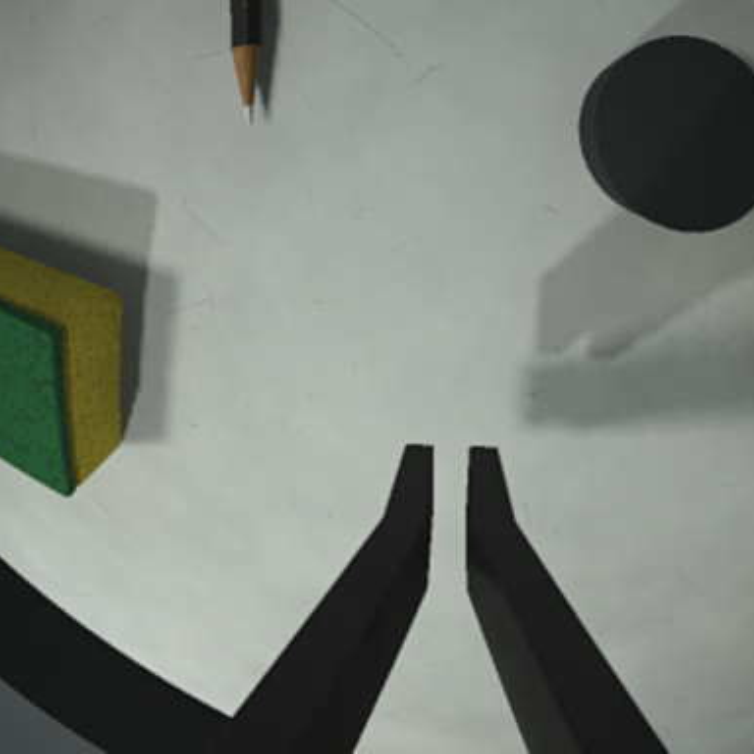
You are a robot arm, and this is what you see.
How far away along the pointing direction is the sponge seen at (34, 364) from the gripper fingertips? -> 0.3 inches
Determine whether the cap or the spot at (405, 381) is closer to the gripper's fingertip. -> The spot at (405, 381)
Operator question: is the sponge seen at (34, 364) on the right of the gripper? -> Nope
left/right distance from the fingertips to the spot at (564, 515) -> Right by 1.7 inches
Suppose you drive the end effector forward by 1 inch. Would you still come up short of the spot at (564, 515)? -> Yep
Tell me the horizontal and vertical moves to align the end effector with the spot at (334, 97). -> Left by 1.3 inches, up by 4.0 inches
